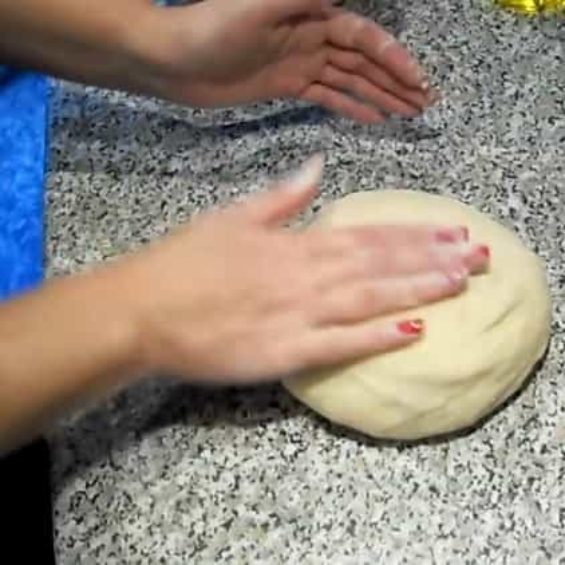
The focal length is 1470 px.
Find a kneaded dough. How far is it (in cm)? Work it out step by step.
Pixel: (450, 340)
Edges: (375, 437), (506, 228)
Span in pixels = √((506 − 375)² + (437 − 228)²) = 247 px
Physical span ≈ 13.0 cm
Depth = focal length × physical span ÷ span in pixels = 1470 × 13.0 ÷ 247 = 77.4 cm
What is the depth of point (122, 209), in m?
0.893
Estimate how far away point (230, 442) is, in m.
0.809
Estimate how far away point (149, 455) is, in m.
0.802
